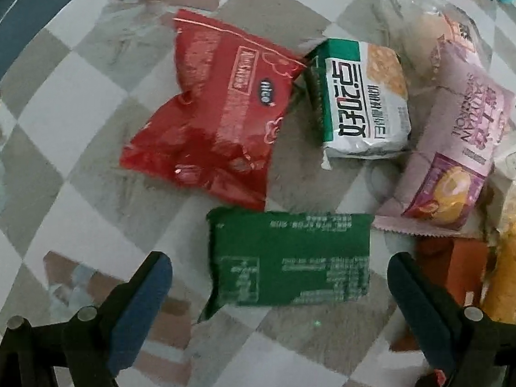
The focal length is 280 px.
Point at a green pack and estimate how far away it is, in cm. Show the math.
Pixel: (267, 258)
Opposite edges: (285, 305), (290, 213)
Size in pixels = √((290 - 285)² + (305 - 213)²) = 92 px
Physical size ≈ 4.0 cm
Distance from the camera = focal length × physical size / size in pixels = 280 × 4.0 / 92 = 12.2 cm
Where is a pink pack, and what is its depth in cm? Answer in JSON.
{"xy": [446, 170], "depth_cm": 12.1}
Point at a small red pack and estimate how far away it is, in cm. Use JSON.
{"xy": [210, 137], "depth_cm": 10.8}
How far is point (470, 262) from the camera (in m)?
0.129
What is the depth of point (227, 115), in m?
0.110
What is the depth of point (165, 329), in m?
0.123
